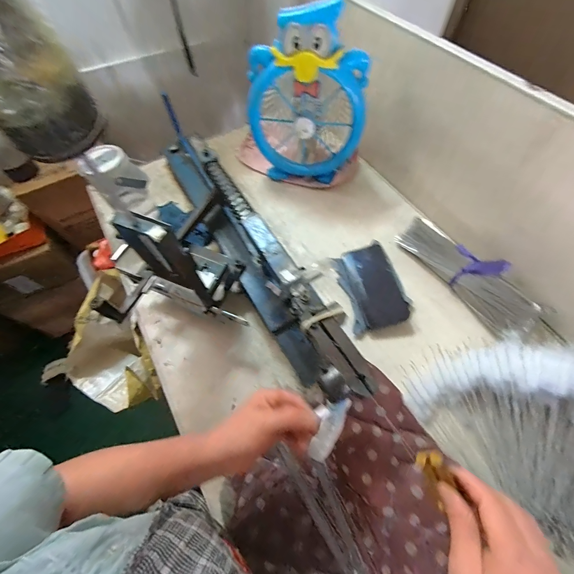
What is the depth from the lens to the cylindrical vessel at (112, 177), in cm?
55.1
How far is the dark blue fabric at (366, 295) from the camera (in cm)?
54.2
